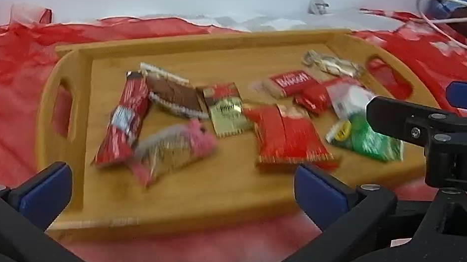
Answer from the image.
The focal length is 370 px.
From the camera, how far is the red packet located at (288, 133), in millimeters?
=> 253 millimeters, roughly.
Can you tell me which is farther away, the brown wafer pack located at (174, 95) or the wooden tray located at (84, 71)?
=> That would be the wooden tray.
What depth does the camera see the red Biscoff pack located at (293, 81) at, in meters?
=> It's roughly 0.367 meters from the lens.
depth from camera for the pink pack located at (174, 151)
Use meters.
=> I'd say 0.261 meters.
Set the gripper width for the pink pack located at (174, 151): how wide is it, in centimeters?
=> My estimate is 3.2 centimeters.
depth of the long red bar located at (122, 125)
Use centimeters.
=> Around 28.9 centimeters.
